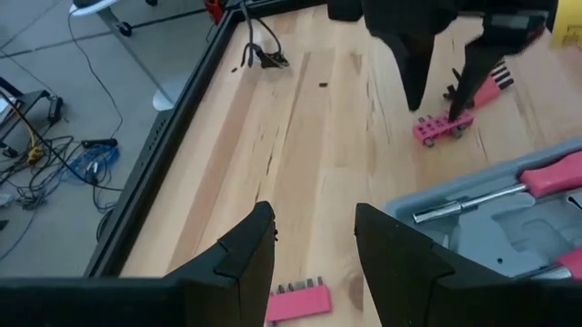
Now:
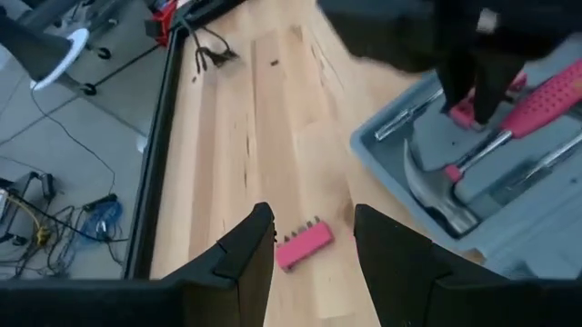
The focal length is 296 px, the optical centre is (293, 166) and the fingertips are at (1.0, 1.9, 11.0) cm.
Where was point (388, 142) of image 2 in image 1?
[425, 228]
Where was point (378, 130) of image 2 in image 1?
[418, 211]
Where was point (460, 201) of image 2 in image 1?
out of view
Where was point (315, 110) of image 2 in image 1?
[352, 155]
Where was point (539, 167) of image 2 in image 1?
out of view
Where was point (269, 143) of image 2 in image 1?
[293, 171]
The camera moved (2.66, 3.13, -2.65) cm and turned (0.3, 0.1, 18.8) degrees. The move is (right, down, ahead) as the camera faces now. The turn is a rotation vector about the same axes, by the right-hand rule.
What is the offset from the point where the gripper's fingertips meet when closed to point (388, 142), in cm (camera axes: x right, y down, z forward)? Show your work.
In image 1: (425, 228)
Lens distortion: small
With the camera's turn undone = (425, 228) rotated by (-0.3, -0.1, -18.8) degrees = (438, 184)
Shift in x = 438 - 388 = 50 px
Pixels from centre = 438 - 293 = 145 px
Depth = (focal length × move right - pixels from centre × move ahead) / shift = (296 × 2.66 - 145 × (-2.65)) / 50 = (787.36 - (-384.25)) / 50 = 1171.61 / 50 = 23.4 cm
Right of the camera = (x - centre x) × depth / focal length = (388 - 293) × 23.4 / 296 = 7.5 cm
Down from the camera = (y - centre y) × depth / focal length = (142 - 166) × 23.4 / 296 = -1.9 cm
From the fingertips = (right, down, depth) - fingertips = (7.5, -1.9, 23.4) - (1.0, 1.9, 11.0) = (6.5, -3.8, 12.4) cm
If I closed now, would that point be between the fingertips? no
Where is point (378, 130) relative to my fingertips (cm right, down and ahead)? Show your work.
In image 1: (418, 211)
Lens distortion: small
With the camera's turn undone = (418, 211) rotated by (-0.3, -0.1, -18.8) degrees = (426, 170)
Shift in x = 426 - 378 = 48 px
Pixels from centre = 426 - 293 = 133 px
Depth = (focal length × move right - pixels from centre × move ahead) / shift = (296 × 2.66 - 133 × (-2.65)) / 48 = (787.36 - (-352.45)) / 48 = 1139.81 / 48 = 23.7 cm
Right of the camera = (x - centre x) × depth / focal length = (378 - 293) × 23.7 / 296 = 6.8 cm
Down from the camera = (y - centre y) × depth / focal length = (130 - 166) × 23.7 / 296 = -2.9 cm
From the fingertips = (right, down, depth) - fingertips = (6.8, -2.9, 23.7) - (1.0, 1.9, 11.0) = (5.8, -4.8, 12.7) cm
If I closed now, would that point be between the fingertips? no
